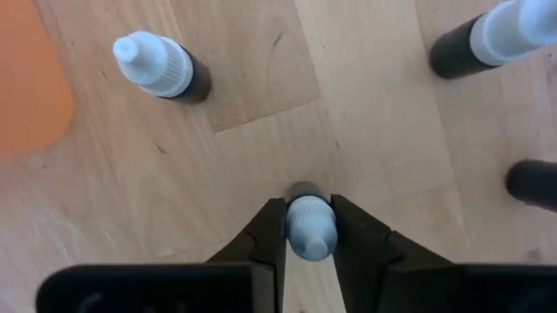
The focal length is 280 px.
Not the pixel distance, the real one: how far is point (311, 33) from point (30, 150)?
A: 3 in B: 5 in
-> B: 5 in
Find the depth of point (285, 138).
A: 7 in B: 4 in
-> B: 4 in
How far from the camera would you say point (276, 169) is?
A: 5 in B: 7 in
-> A: 5 in
